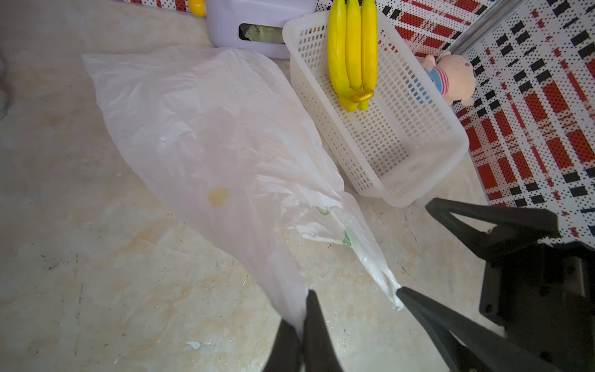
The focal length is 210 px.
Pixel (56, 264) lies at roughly 26 cm from the camera.
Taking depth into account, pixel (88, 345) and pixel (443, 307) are 38 cm apart.
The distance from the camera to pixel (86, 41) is 35 cm.
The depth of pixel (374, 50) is 41 cm.
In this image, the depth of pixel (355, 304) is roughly 36 cm.
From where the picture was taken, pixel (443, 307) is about 14 cm away.
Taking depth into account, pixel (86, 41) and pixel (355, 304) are 62 cm apart.
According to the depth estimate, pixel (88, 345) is 25 cm from the camera.
